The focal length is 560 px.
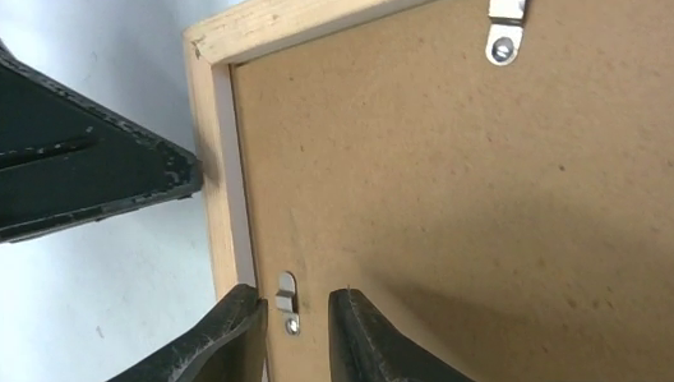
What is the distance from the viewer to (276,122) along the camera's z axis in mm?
179

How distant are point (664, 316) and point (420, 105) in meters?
0.073

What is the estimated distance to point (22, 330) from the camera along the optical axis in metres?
0.399

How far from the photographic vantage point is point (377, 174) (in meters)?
0.157

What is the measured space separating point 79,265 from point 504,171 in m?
0.268

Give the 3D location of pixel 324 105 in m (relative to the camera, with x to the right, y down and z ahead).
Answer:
(-0.004, -0.025, 0.166)

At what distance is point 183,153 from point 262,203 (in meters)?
0.031

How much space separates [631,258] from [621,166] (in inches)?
0.78

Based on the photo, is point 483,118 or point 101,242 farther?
point 101,242

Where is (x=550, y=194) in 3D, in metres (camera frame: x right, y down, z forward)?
(0.049, 0.001, 0.130)

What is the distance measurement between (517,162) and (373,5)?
0.170 feet

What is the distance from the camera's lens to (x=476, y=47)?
13.6cm

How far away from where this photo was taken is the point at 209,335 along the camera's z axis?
10.0cm

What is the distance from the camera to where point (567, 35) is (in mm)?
124

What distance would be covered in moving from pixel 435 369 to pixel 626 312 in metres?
0.059

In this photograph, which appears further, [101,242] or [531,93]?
[101,242]

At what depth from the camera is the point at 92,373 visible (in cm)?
32.3

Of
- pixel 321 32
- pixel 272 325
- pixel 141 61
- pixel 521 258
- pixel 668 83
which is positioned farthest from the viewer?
pixel 141 61

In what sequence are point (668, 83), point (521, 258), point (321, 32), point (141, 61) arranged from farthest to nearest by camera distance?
point (141, 61)
point (321, 32)
point (521, 258)
point (668, 83)

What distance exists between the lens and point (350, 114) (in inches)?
6.31

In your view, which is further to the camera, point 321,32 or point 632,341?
point 321,32

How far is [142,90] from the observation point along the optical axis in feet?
0.812

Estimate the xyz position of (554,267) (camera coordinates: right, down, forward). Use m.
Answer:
(0.050, 0.018, 0.130)
